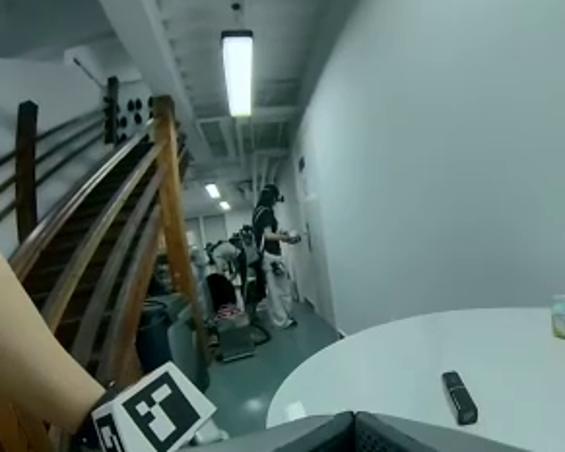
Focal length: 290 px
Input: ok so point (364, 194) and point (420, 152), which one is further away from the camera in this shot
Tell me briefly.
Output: Point (364, 194) lies farther out.
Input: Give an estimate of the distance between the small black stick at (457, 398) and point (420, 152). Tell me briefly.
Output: The distance is about 0.95 m.
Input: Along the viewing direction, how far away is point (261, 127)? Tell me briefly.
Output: Somewhere near 3.70 m.
